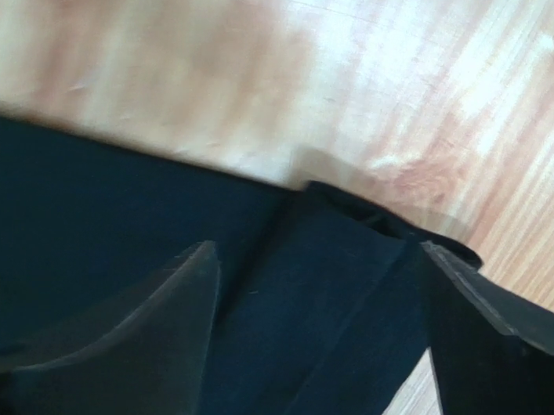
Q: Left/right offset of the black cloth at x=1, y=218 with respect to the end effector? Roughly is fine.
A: Left: 0.12 m
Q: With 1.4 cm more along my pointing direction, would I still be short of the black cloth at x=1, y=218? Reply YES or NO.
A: YES
